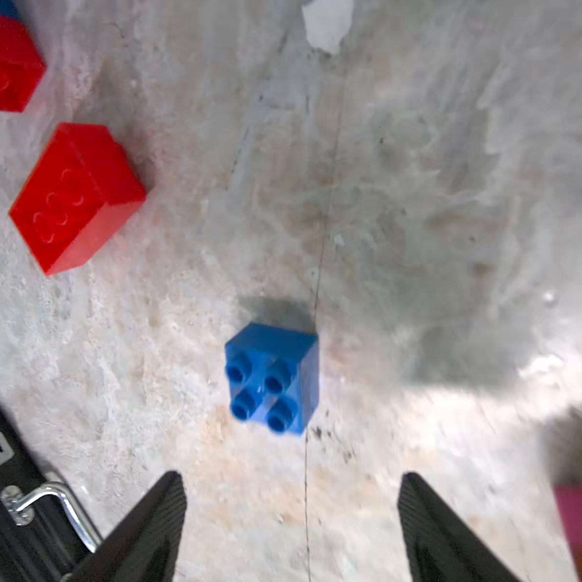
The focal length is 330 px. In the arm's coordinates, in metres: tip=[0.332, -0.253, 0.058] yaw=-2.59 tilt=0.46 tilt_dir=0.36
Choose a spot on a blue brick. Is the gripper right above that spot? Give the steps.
Blue brick: pixel (271, 377)
Spot straight below the gripper: (339, 389)
Error right in the picture ≈ -0.019 m
Error up in the picture ≈ 0.014 m
Picture right, in the arm's axes = (cos(yaw), sin(yaw)) = (cos(-2.59), sin(-2.59)) = (-0.852, -0.524)
Picture up, in the arm's axes = (-sin(yaw), cos(yaw)) = (0.524, -0.852)
Move = error right × picture right + error up × picture up = -0.019 × (-0.852, -0.524) + 0.014 × (0.524, -0.852) = (0.024, -0.002) m
Target = tip + move = (0.332, -0.253) + (0.024, -0.002) = (0.356, -0.255) m
Distance to move = √(0.024² + (-0.002)²) = 0.024 m
Lined up (within 0.02 m)? 0.024 ≥ 0.02, so no
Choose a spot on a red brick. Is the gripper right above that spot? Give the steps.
Red brick: pixel (77, 196)
Spot straight below the gripper: (339, 389)
Error right in the picture ≈ -0.104 m
Error up in the picture ≈ 0.070 m
Picture right, in the arm's axes = (cos(yaw), sin(yaw)) = (cos(-2.59), sin(-2.59)) = (-0.852, -0.524)
Picture up, in the arm's axes = (-sin(yaw), cos(yaw)) = (0.524, -0.852)
Move = error right × picture right + error up × picture up = -0.104 × (-0.852, -0.524) + 0.070 × (0.524, -0.852) = (0.125, -0.005) m
Target = tip + move = (0.332, -0.253) + (0.125, -0.005) = (0.457, -0.258) m
Distance to move = √(0.125² + (-0.005)²) = 0.125 m
Lined up (within 0.02 m)? 0.125 ≥ 0.02, so no
